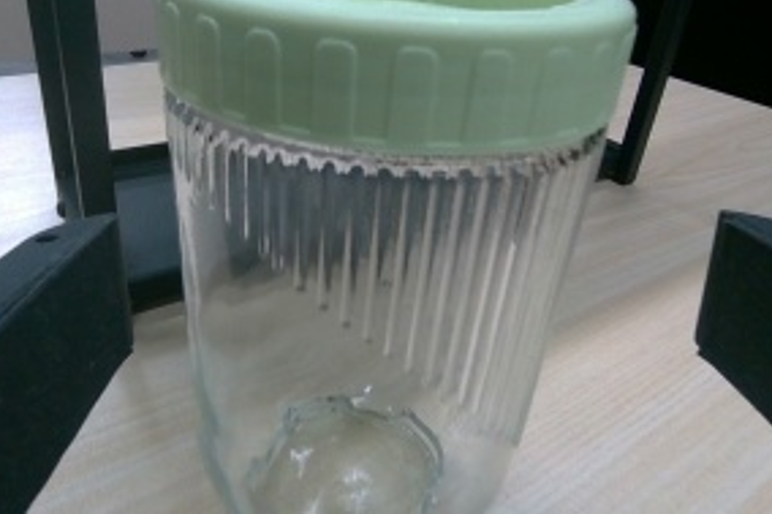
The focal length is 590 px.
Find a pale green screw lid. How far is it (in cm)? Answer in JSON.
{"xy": [354, 47], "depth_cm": 7.0}
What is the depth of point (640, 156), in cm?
34.4
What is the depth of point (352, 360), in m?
0.09
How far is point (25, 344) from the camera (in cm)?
6.5
